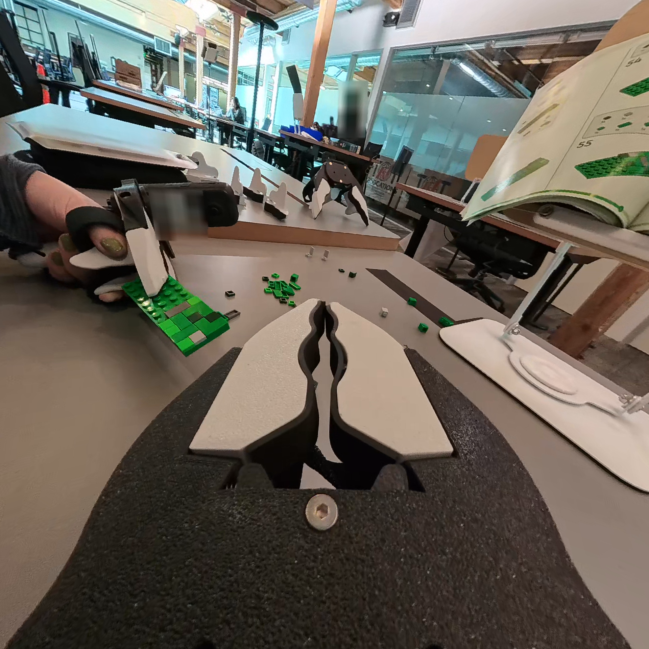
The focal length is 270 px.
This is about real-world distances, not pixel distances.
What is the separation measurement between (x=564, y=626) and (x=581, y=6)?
472.1 centimetres

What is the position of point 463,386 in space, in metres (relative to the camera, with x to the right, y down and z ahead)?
(0.143, 0.063, 0.279)

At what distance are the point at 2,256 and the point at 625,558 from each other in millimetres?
548

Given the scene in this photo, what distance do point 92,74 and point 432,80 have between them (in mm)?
4454

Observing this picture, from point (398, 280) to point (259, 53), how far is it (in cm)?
466.3

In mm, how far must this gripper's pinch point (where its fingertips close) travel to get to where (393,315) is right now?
244

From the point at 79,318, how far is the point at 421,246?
8.752ft

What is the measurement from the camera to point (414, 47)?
4115 millimetres

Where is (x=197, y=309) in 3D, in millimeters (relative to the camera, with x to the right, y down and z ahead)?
(-87, -11, 187)

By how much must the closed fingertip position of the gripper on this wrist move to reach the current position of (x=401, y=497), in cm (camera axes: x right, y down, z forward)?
(1.4, 4.2, -9.2)

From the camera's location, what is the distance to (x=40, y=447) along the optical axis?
141 millimetres

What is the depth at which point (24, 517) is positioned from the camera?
0.388 ft

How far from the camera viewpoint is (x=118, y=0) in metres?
4.32

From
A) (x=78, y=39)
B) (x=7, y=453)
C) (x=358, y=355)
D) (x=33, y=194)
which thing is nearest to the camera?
(x=358, y=355)

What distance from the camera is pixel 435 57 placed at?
408.1 cm

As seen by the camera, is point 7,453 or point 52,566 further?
point 7,453

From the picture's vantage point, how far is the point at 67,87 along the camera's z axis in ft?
7.14

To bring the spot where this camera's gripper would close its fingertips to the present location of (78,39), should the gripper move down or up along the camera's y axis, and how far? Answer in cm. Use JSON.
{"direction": "up", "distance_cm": 280.4}

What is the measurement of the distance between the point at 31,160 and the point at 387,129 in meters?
5.86

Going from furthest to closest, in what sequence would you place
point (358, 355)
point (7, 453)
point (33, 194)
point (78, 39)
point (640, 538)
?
point (78, 39)
point (33, 194)
point (640, 538)
point (7, 453)
point (358, 355)

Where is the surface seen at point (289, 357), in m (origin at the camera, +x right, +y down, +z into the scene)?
(-0.012, 0.011, 0.090)

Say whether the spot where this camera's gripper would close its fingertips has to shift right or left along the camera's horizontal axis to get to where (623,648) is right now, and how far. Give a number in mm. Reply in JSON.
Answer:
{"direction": "right", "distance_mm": 43}

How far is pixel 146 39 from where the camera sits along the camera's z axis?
186.14 inches

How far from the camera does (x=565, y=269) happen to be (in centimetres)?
148.9

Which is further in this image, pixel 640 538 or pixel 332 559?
pixel 640 538

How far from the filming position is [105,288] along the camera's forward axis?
0.725 feet
